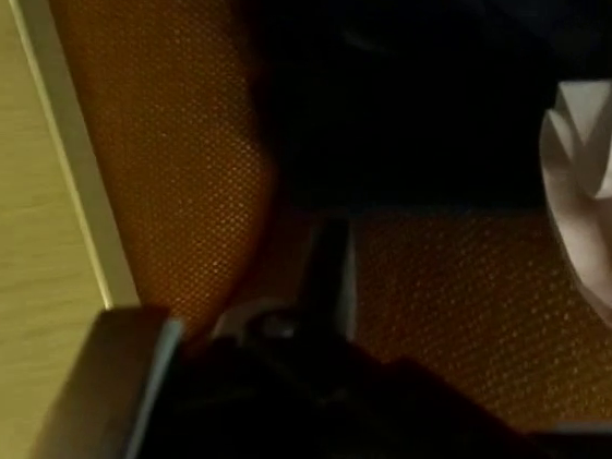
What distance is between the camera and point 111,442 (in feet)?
0.309

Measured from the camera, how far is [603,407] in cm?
28.5

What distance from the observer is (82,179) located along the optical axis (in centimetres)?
26.8

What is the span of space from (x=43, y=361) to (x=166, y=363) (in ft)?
0.596

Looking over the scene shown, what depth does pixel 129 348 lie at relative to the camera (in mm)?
113

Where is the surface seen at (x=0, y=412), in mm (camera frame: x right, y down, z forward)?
(-96, 58, 281)

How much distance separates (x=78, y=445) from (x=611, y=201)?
0.674 ft

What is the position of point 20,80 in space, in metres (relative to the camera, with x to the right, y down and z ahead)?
(-0.086, -0.046, 0.257)

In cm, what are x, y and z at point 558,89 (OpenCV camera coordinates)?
(8.6, -4.8, 26.2)

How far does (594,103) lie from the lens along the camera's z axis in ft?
0.833

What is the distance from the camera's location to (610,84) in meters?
0.253

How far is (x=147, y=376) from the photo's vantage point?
0.106 meters

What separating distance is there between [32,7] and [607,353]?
0.740 ft

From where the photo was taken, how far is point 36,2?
0.260 m

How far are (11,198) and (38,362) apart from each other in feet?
0.176

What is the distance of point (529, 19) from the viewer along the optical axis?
277 mm

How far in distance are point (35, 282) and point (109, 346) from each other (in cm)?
16.7

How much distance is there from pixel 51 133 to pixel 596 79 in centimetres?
17.9
